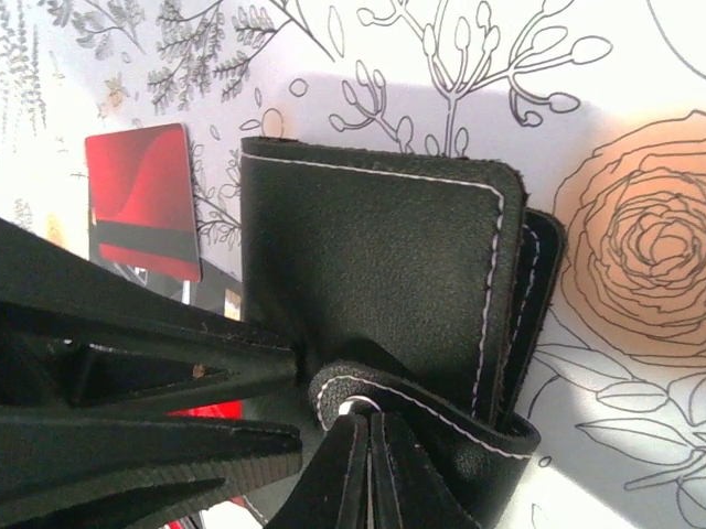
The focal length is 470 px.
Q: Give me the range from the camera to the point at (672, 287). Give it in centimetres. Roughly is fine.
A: 7 cm
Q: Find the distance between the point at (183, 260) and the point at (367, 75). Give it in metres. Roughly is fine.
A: 0.10 m
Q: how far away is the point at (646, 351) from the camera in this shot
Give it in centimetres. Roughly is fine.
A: 8 cm
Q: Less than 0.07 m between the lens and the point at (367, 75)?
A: no
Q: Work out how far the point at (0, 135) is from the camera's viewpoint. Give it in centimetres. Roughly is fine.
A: 30 cm
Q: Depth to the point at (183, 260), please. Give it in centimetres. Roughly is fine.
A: 17 cm
